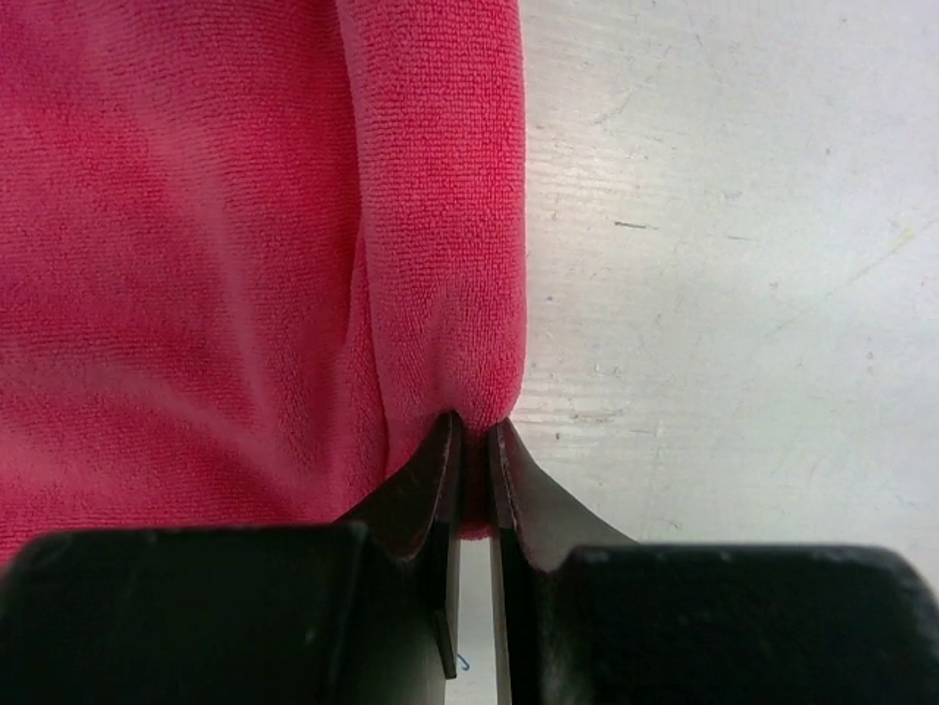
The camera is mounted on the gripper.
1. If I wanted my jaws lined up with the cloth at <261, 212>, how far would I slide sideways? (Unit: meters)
0.052 m to the left.
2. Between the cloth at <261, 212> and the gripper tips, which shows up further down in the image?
The gripper tips.
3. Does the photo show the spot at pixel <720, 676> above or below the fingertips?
Below.
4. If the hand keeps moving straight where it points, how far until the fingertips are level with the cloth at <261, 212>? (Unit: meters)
0.035 m.
